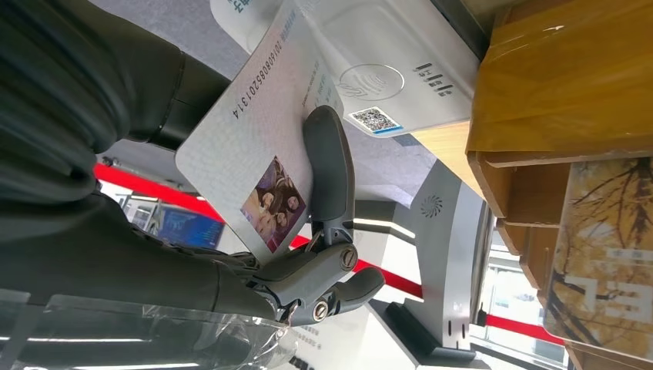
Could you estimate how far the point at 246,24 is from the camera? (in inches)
6.0 in.
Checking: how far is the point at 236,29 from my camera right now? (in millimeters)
157 mm.
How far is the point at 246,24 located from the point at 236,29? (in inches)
0.3 in.
